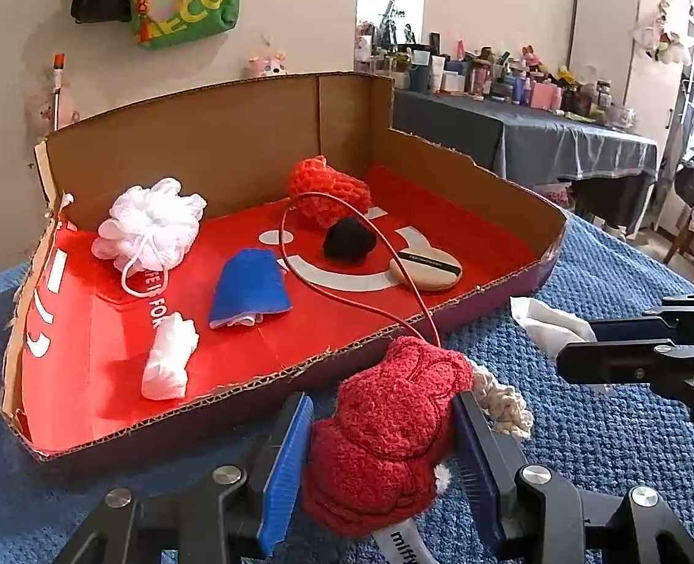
Estimate how far from the lens the surface at (494, 407) is. No need to be exact.
About 17cm
Estimate how far from the lens the surface at (557, 520) is. No need to be exact.
About 5cm
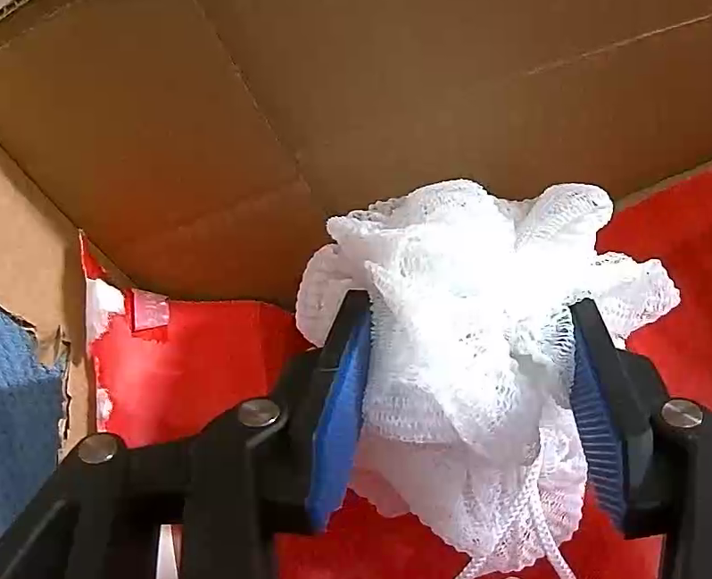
Estimate how far from the lens the surface at (484, 306) is. No need to be exact.
About 10cm
Estimate how far from the lens the surface at (253, 227) is. No need to be exact.
About 15cm
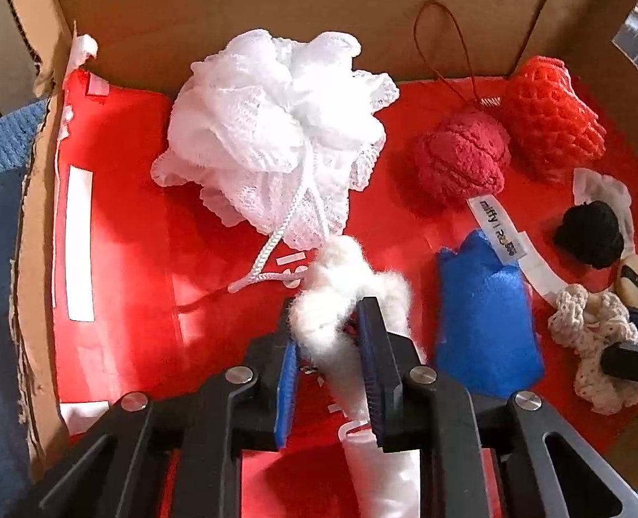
Estimate how far from the lens the surface at (615, 186) is. No need to be exact.
About 17cm
Estimate how far from the lens the surface at (97, 153) is. No need to be exact.
About 12cm
